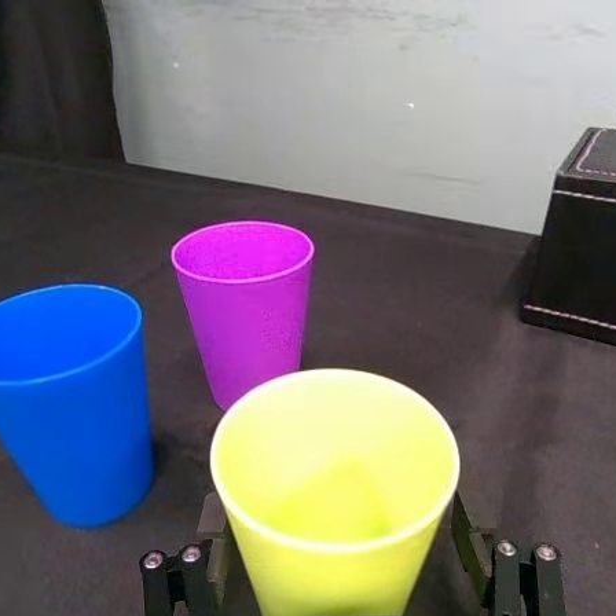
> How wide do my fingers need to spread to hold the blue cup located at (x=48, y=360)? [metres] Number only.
0.056
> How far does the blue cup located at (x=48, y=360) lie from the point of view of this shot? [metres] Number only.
0.221
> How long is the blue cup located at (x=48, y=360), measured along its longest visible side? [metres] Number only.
0.091
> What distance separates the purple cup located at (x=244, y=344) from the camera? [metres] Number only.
0.236
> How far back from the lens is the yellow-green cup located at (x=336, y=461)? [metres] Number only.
0.173
